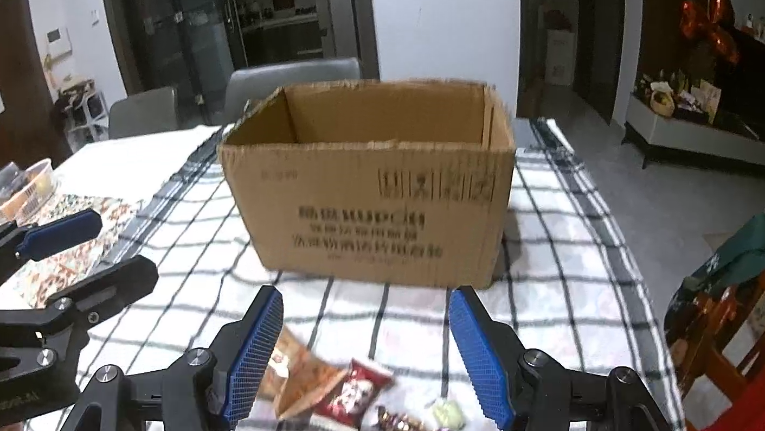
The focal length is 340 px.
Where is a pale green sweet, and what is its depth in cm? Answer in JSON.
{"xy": [449, 417], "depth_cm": 19.6}
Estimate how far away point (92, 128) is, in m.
1.606
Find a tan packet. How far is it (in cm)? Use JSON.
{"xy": [302, 381], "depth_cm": 21.6}
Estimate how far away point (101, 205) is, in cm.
52.3
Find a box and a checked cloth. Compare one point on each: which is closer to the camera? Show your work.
Box: pixel (372, 197), depth ≈ 25.0 cm
Checked cloth: pixel (551, 273), depth ≈ 29.8 cm
Comparison: 25.0 < 29.8
Answer: box
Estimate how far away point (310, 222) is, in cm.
28.1
